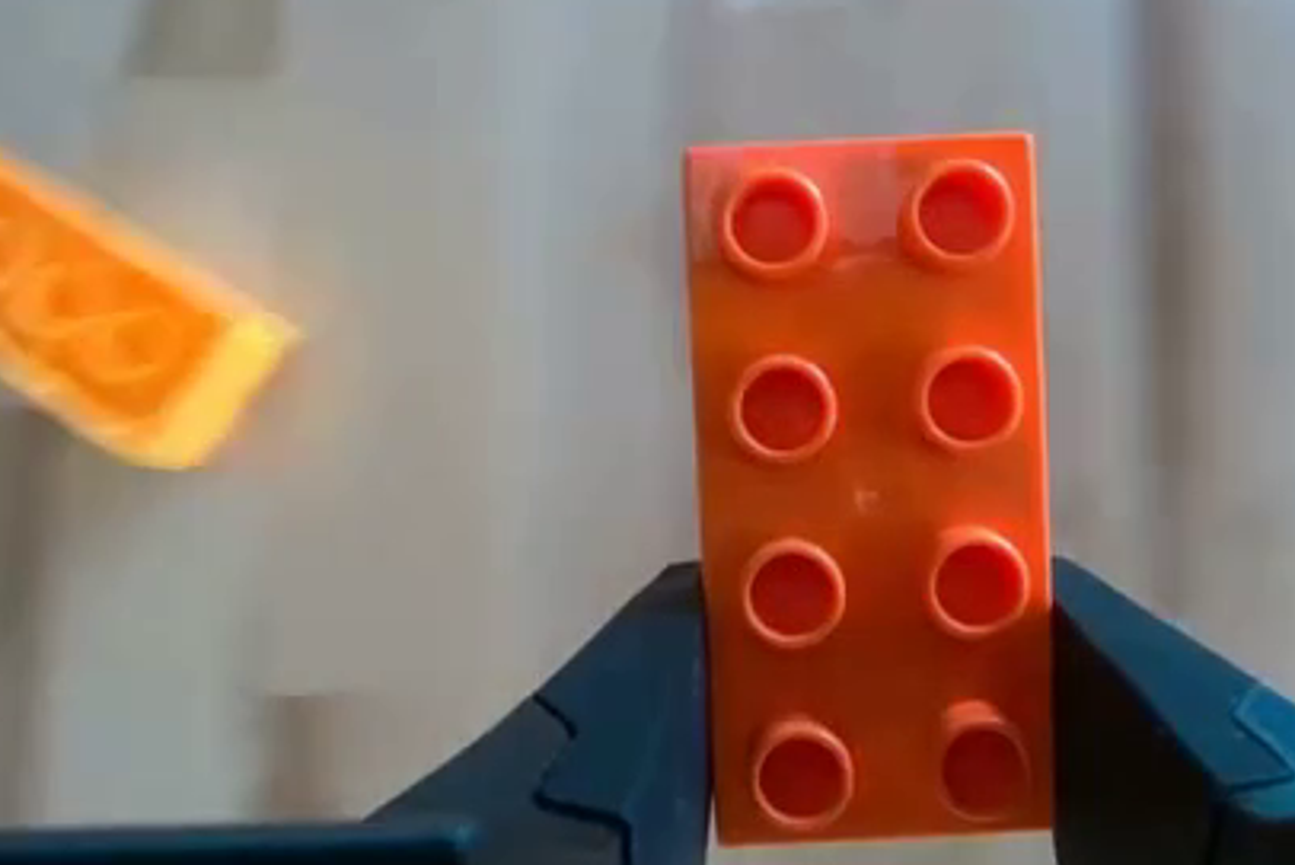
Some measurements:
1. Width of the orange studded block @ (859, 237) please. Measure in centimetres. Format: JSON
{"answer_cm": 3.1}
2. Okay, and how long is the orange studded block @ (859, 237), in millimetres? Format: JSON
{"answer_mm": 61}
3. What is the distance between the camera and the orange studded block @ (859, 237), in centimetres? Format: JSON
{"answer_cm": 9.1}
